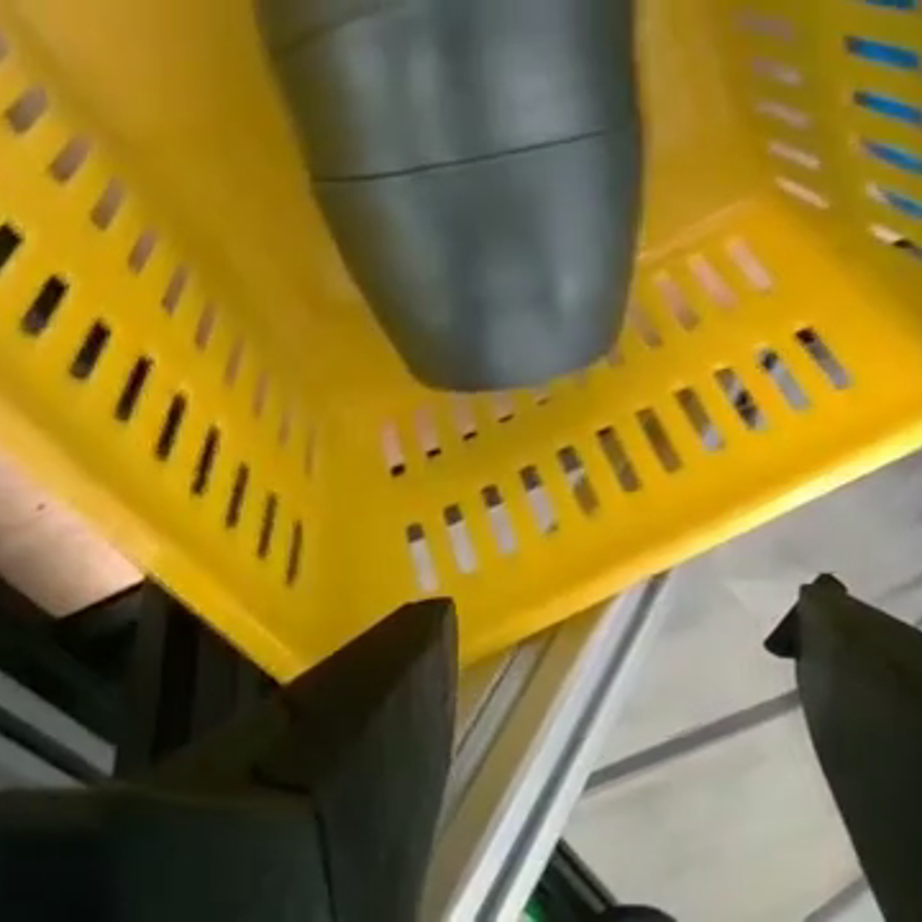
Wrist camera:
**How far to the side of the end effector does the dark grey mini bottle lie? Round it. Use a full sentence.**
Taken left-right from the claw, the dark grey mini bottle is located 2 cm left.

